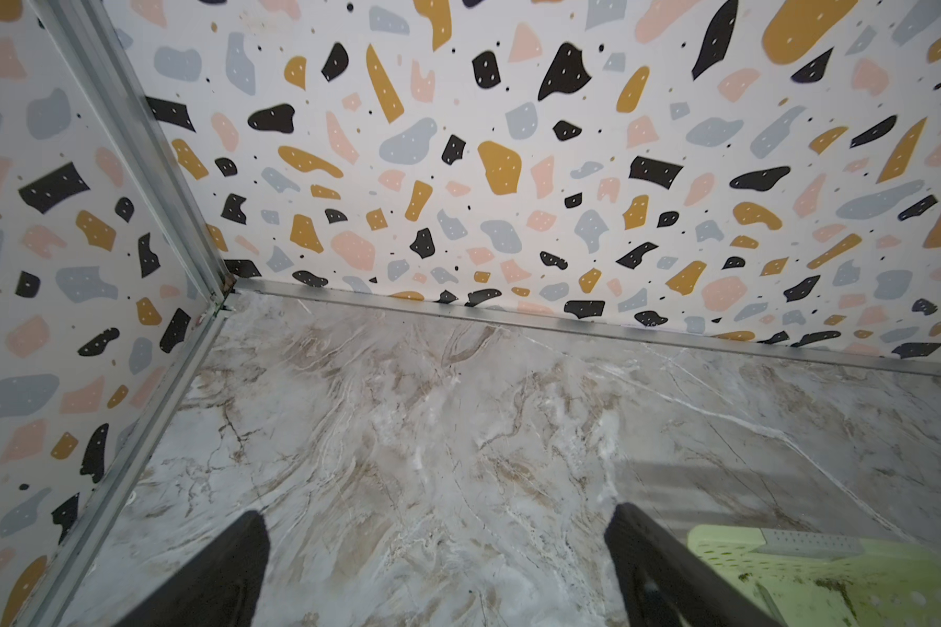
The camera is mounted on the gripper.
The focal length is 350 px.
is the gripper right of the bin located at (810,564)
Nope.
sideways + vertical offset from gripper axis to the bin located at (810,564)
Shift 31.6 cm right and 20.8 cm down.
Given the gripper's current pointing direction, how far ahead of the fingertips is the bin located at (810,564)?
I'd say 11.5 cm.
